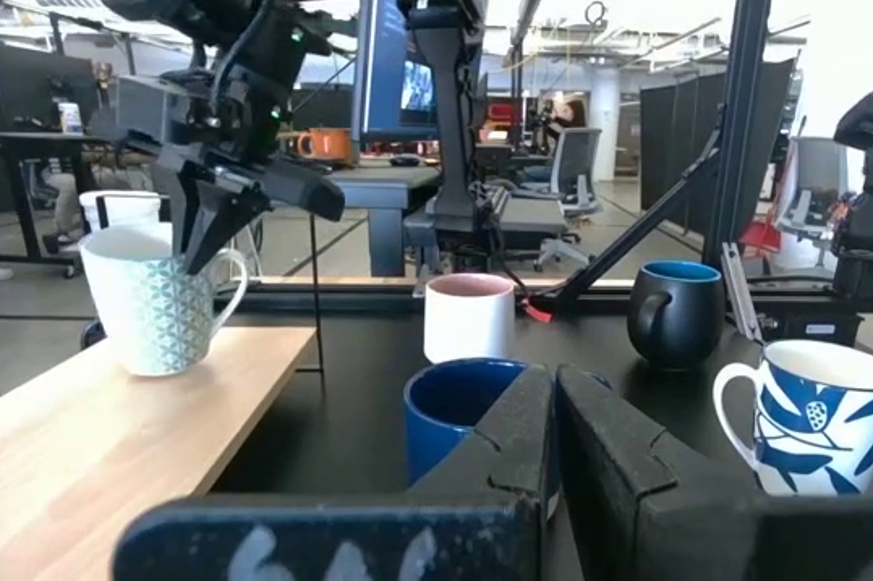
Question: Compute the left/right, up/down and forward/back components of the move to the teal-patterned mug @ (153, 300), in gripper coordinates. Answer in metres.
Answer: 0.283 m left, 0.086 m down, 0.279 m forward.

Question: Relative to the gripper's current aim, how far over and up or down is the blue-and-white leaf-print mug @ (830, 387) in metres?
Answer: 0.184 m right, 0.104 m down.

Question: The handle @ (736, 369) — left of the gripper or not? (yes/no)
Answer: No.

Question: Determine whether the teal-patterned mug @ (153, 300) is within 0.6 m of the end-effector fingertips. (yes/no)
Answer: Yes.

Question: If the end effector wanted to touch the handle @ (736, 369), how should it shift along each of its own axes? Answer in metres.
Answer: 0.156 m right, 0.124 m down, 0.240 m forward.

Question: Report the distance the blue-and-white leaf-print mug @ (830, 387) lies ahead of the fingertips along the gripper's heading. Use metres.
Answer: 0.179 m.

